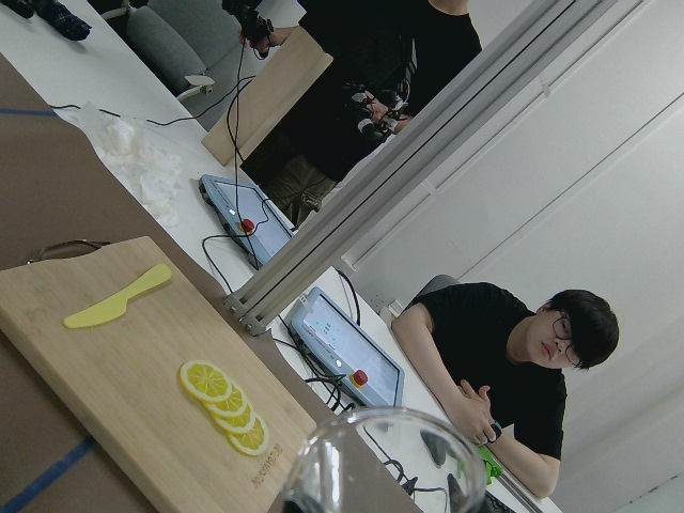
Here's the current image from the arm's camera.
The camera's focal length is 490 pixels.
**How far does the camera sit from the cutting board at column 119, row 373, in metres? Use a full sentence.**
Relative to the camera, the cutting board at column 119, row 373 sits at a depth of 0.459 metres.

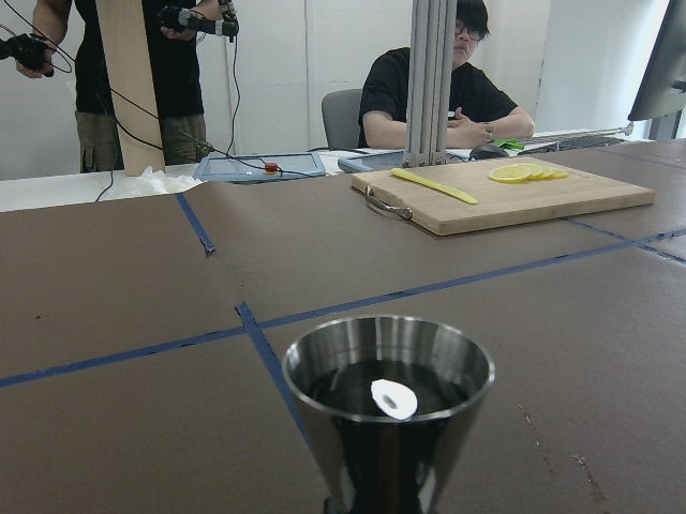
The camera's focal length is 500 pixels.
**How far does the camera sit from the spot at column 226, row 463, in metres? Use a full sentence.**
Relative to the camera, the spot at column 226, row 463 sits at a depth of 0.246 metres.

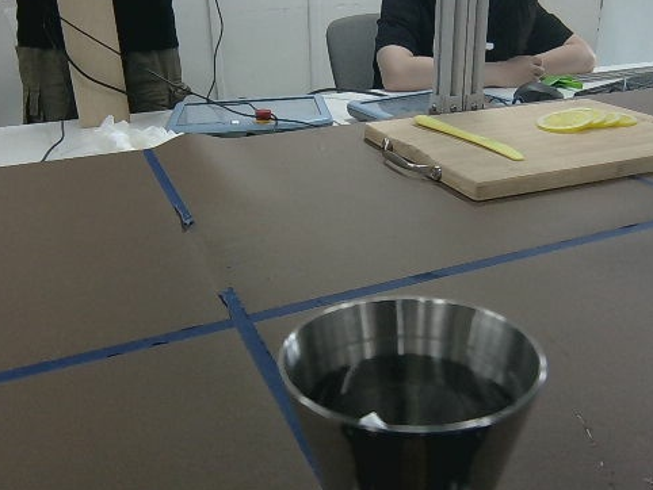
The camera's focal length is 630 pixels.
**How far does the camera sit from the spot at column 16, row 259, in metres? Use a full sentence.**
Relative to the camera, the spot at column 16, row 259 sits at a depth of 0.459 metres.

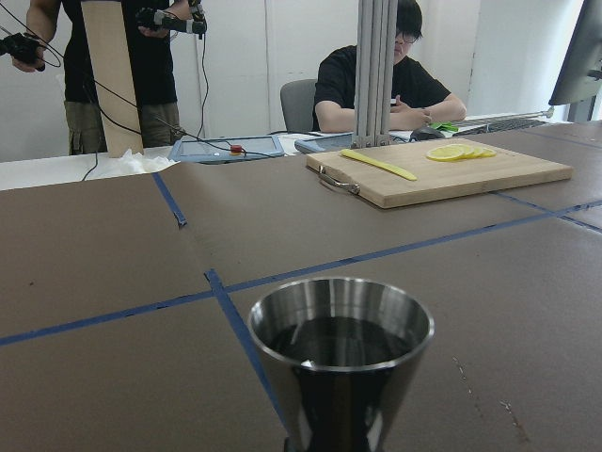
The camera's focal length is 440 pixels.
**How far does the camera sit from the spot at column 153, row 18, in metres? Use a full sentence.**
Relative to the camera, the spot at column 153, row 18 sits at a depth of 1.260 metres.

